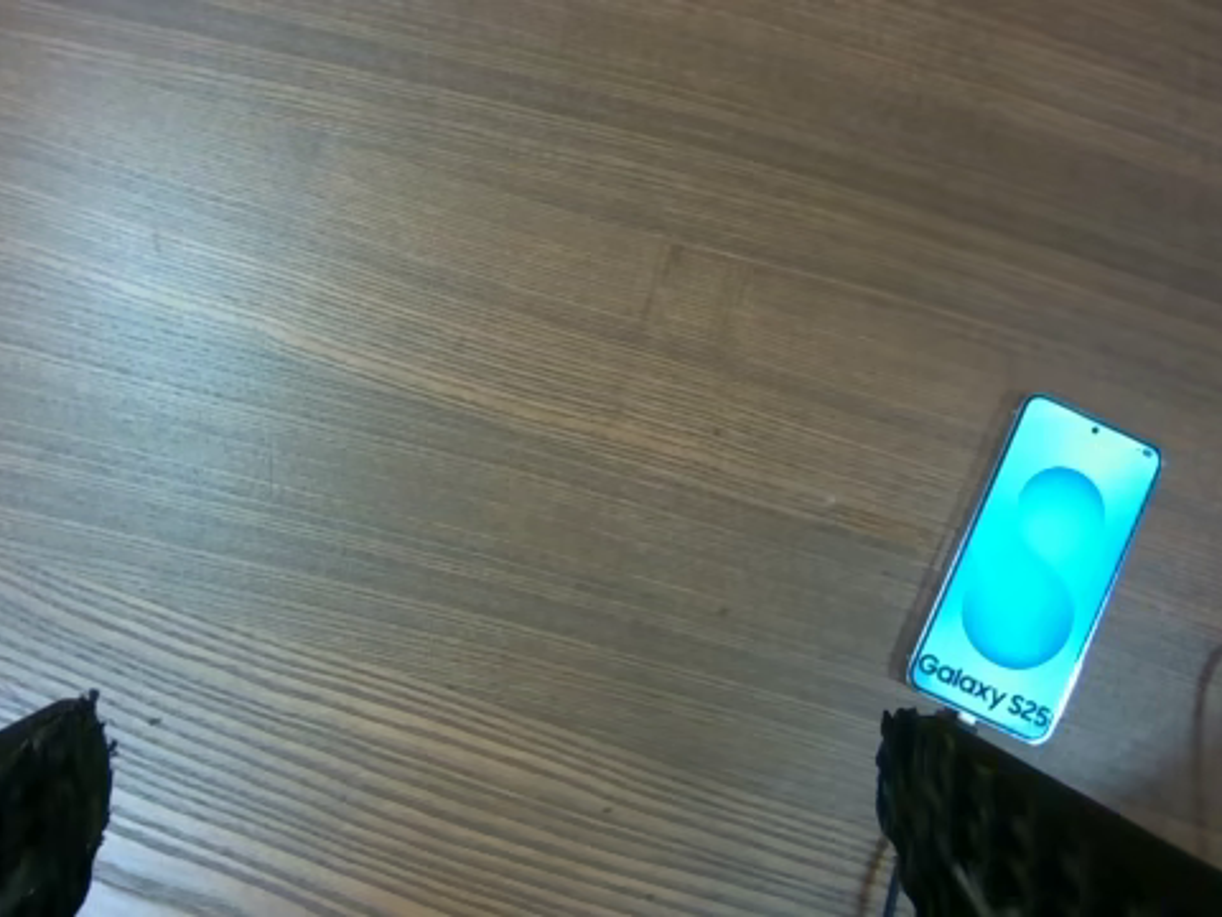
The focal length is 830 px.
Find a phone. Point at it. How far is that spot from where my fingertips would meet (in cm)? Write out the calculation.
Where the fingertips would meet: at (503, 753), depth ~ 9.5 cm
Phone: at (999, 658), depth ~ 37.0 cm
Ahead = object depth - fingertip depth = 37.0 - 9.5 = 27.5 cm
Right of the fingertips ~ 22.1 cm
Down from the fingertips ~ 5.5 cm
Distance = sqrt(ahead**2 + right**2 + down**2) = sqrt(27.5**2 + 22.1**2 + 5.5**2) = 35.7 cm
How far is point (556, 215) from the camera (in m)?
0.378
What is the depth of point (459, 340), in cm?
37.4
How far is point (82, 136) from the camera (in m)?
0.373
